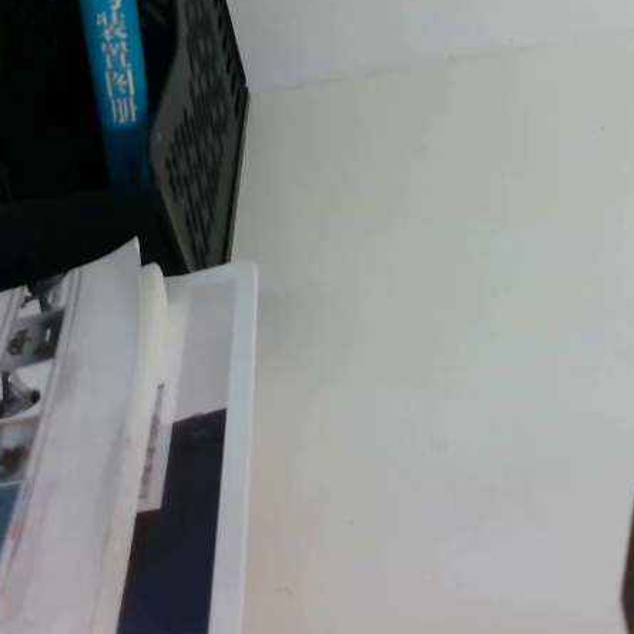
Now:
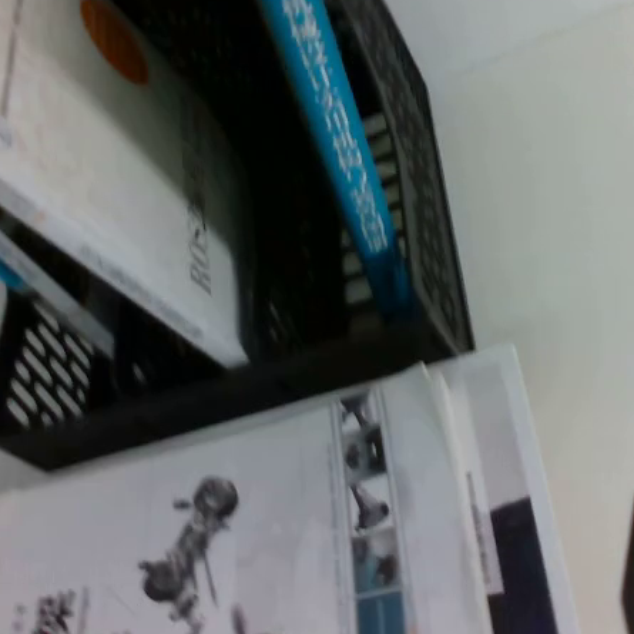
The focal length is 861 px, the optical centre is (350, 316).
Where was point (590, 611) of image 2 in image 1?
[272, 583]
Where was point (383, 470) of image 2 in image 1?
[51, 356]
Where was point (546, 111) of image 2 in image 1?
[358, 125]
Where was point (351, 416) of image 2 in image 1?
[34, 302]
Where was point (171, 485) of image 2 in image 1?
out of view
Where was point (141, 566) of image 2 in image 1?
out of view
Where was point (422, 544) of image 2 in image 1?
[67, 434]
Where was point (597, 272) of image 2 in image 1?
[374, 255]
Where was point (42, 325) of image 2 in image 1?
out of view
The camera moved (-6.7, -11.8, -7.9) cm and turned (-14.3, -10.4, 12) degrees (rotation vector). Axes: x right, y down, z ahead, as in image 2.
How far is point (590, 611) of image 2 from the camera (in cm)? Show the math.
In image 1: (272, 583)
Lens distortion: small
Corrected for the turn = (272, 583) rotated by (14.3, 10.4, -12) degrees = (461, 355)
Disparity in y = 355 − 611 = -256 px
Pixels from centre = 355 − 316 = 39 px
Depth = (focal length × move down − pixels from centre × move ahead) ÷ disparity = (861 × (-11.8) − 39 × (-7.9)) ÷ (-256) = (-10159.8 − (-308.1)) ÷ (-256) = -9851.7 ÷ (-256) = 38.5 cm
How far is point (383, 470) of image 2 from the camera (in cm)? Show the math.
In image 1: (51, 356)
Lens distortion: small
Corrected for the turn = (51, 356) rotated by (14.3, 10.4, -12) degrees = (207, 187)
Disparity in y = 187 − 470 = -283 px
Pixels from centre = 187 − 316 = -129 px
Depth = (focal length × move down − pixels from centre × move ahead) ÷ disparity = (861 × (-11.8) − (-129) × (-7.9)) ÷ (-283) = (-10159.8 − 1019.1) ÷ (-283) = -11178.9 ÷ (-283) = 39.5 cm
